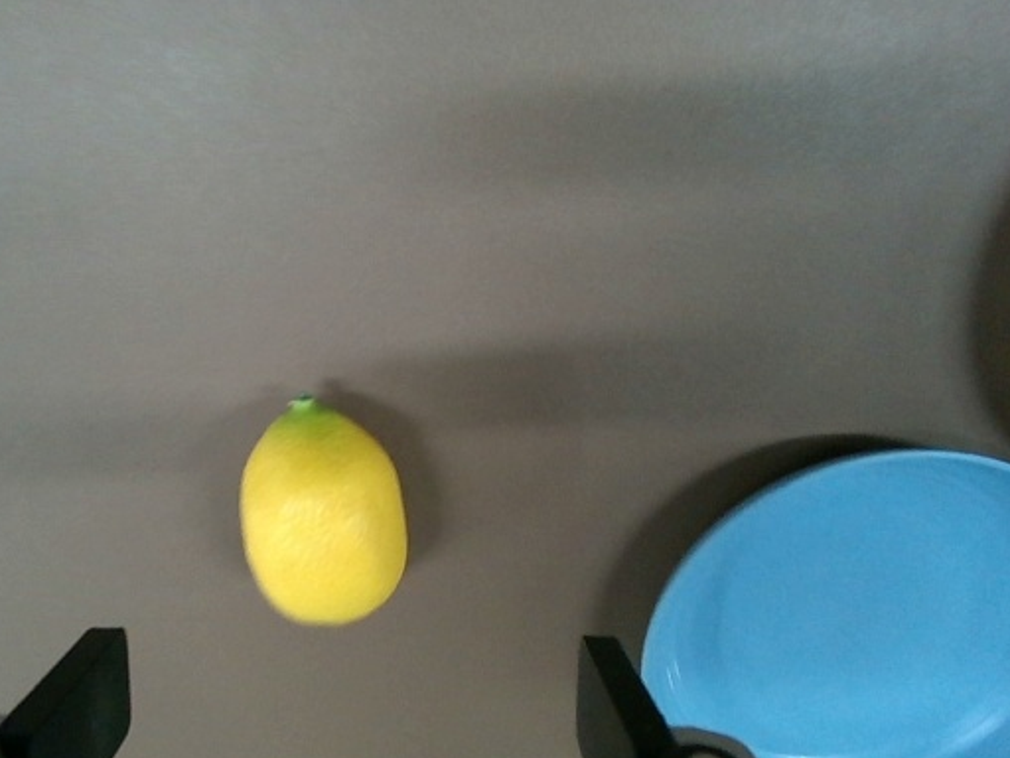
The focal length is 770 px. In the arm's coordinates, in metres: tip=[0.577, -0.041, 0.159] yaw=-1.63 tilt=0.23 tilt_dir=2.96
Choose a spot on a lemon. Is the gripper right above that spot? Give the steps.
Lemon: pixel (324, 516)
Going straight down, the gripper lands at: (383, 438)
Gap right in the image ≈ -0.020 m
Gap up in the image ≈ -0.017 m
Image right, in the arm's axes = (cos(yaw), sin(yaw)) = (cos(-1.63), sin(-1.63)) = (-0.059, -0.998)
Image up, in the arm's axes = (-sin(yaw), cos(yaw)) = (0.998, -0.059)
Move = gap right × image right + gap up × image up = -0.020 × (-0.059, -0.998) + (-0.017) × (0.998, -0.059) = (-0.016, 0.021) m
New position = tip + move = (0.577, -0.041) + (-0.016, 0.021) = (0.561, -0.020) m
Distance to move = √((-0.016)² + 0.021²) = 0.026 m
Lined up (within 0.02 m)? 0.026 ≥ 0.02, so no
